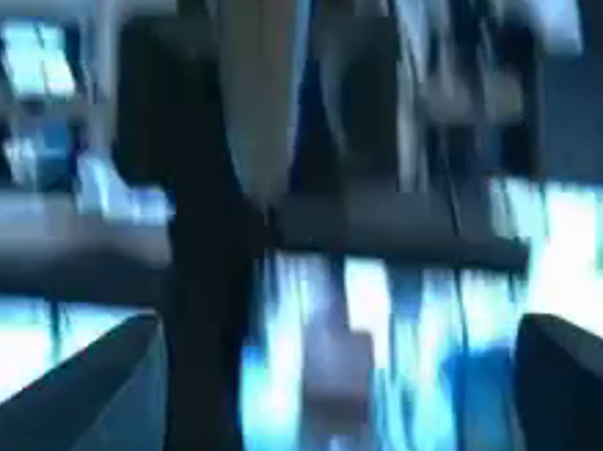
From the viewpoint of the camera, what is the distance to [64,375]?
0.083 m

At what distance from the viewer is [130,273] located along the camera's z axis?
3.052 ft

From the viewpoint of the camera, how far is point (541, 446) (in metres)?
0.098

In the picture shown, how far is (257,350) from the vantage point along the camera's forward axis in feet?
2.154

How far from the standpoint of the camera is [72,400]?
7.9 centimetres

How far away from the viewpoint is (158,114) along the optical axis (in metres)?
0.276

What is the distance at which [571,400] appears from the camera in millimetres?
90
